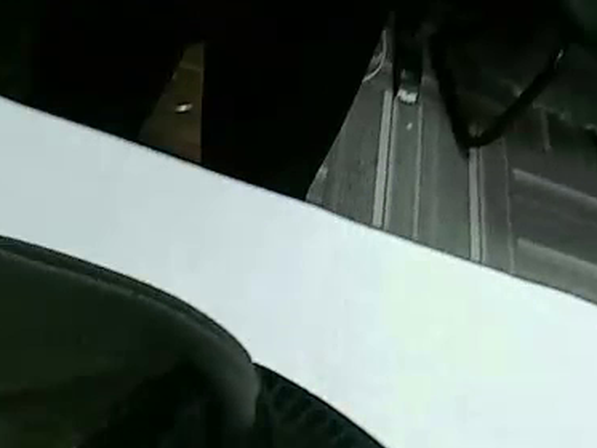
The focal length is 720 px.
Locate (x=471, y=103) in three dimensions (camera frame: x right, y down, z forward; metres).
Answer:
(0.453, -0.315, 1.949)

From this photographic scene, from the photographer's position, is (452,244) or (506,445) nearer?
(506,445)

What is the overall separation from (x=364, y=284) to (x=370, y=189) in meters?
1.133

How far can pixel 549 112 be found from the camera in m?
2.066

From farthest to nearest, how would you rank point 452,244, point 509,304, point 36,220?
point 452,244 > point 509,304 > point 36,220

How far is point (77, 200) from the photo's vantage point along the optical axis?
459 millimetres

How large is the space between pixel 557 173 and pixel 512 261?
391 mm

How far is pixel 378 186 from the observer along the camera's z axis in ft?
5.357

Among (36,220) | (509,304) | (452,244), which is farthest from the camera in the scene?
(452,244)

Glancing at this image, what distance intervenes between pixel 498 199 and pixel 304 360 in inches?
55.08

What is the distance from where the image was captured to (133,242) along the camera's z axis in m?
0.453

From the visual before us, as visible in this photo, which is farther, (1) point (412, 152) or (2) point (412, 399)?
(1) point (412, 152)

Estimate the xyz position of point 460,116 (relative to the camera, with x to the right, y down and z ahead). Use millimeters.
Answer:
(412, -274, 1893)

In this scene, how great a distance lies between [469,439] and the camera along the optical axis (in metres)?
0.445

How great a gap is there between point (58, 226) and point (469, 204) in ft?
4.515

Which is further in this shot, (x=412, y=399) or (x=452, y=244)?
(x=452, y=244)

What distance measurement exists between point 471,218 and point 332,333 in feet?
4.177

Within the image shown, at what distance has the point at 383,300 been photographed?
19.30 inches

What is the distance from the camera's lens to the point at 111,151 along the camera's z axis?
49.3cm

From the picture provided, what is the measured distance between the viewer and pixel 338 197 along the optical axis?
156.1 centimetres

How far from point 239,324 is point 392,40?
1.702m

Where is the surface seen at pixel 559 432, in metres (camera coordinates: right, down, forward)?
(0.169, 0.136, 0.470)

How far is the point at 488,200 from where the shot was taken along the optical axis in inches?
68.27
